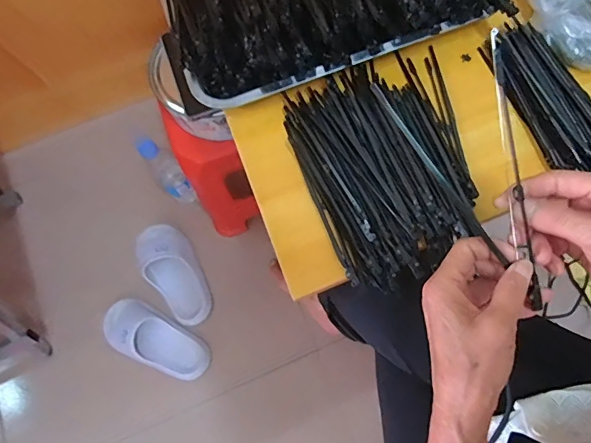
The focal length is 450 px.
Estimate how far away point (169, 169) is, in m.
0.86
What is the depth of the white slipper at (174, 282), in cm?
91.7
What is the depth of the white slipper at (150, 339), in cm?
88.9
